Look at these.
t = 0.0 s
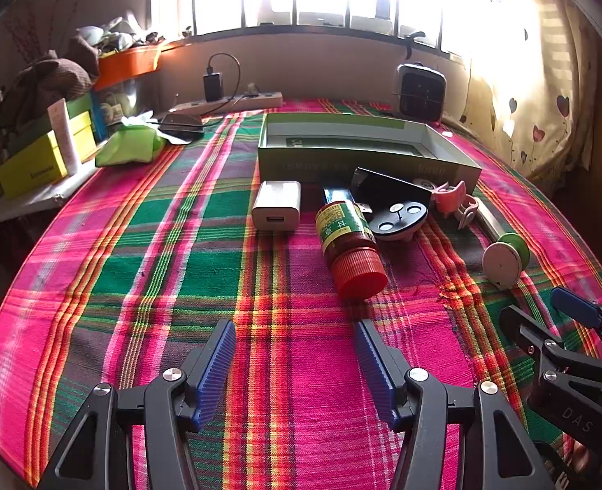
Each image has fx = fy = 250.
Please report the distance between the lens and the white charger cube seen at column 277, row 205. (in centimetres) approx. 17.0 centimetres
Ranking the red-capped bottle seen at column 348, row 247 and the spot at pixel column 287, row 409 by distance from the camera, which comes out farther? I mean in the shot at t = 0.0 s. the red-capped bottle seen at column 348, row 247
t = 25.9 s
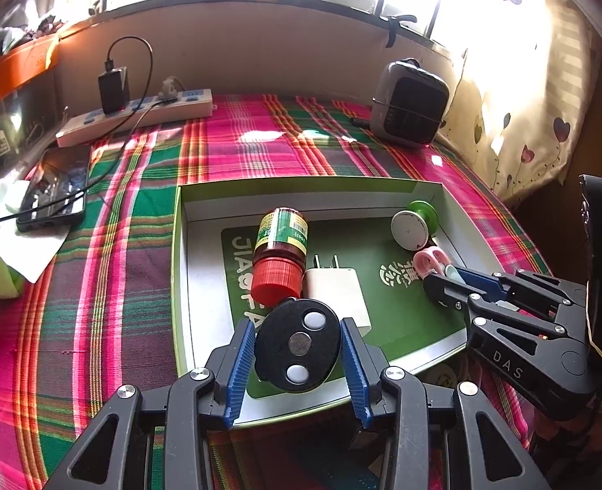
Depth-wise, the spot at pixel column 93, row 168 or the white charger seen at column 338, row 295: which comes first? the white charger seen at column 338, row 295
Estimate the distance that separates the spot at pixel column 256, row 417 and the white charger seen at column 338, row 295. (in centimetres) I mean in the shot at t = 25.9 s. approx. 8.0 centimetres
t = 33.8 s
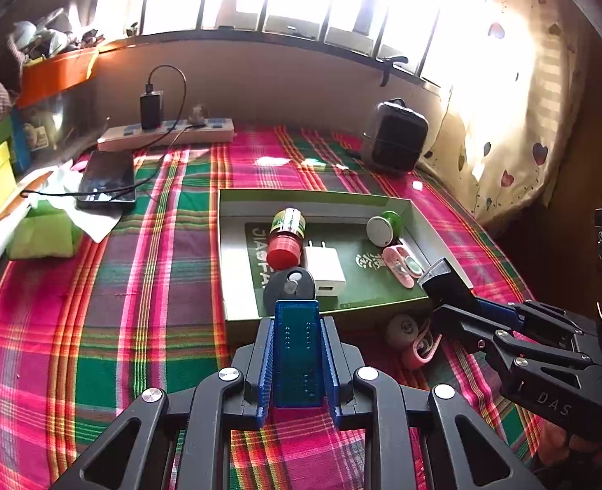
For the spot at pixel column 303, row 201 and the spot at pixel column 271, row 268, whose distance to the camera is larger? the spot at pixel column 303, row 201
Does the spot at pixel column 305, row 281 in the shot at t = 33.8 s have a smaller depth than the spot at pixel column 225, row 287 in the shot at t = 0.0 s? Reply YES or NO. NO
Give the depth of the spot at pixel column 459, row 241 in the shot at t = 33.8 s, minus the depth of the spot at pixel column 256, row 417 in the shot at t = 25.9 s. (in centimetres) 24.3 centimetres
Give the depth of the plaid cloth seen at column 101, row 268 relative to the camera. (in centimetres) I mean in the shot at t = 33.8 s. approx. 17.9 centimetres
